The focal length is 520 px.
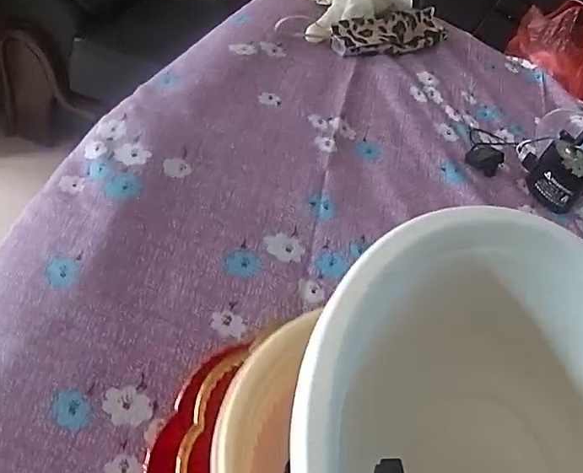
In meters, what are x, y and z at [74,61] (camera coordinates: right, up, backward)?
(-0.513, 0.432, -1.113)

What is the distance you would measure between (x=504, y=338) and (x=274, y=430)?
0.294 feet

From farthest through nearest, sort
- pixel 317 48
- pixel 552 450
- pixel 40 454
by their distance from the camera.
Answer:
pixel 317 48 → pixel 40 454 → pixel 552 450

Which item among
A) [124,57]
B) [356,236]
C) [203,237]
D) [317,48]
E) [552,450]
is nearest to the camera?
[552,450]

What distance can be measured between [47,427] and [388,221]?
276 mm

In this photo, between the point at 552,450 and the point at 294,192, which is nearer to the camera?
the point at 552,450

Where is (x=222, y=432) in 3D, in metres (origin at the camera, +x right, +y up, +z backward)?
(-0.024, -0.064, -0.164)

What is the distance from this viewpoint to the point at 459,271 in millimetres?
150

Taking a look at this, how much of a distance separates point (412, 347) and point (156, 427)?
0.543 feet

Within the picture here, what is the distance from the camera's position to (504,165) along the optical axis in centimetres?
49.4

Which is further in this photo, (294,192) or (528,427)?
(294,192)

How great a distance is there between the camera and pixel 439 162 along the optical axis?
459 millimetres

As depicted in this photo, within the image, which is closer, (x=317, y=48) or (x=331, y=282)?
(x=331, y=282)

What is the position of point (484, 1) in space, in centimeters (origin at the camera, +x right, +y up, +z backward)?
(49.8, 67.1, -125.5)

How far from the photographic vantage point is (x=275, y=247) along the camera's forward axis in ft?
1.15

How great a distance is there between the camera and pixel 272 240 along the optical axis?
1.160ft

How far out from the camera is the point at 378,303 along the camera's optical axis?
128mm

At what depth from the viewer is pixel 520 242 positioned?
149 millimetres

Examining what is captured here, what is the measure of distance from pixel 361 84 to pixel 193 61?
0.17m

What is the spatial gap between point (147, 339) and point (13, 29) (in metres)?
1.21

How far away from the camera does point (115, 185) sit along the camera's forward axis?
337mm

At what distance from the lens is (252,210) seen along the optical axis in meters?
0.36

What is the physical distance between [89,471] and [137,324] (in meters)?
0.09
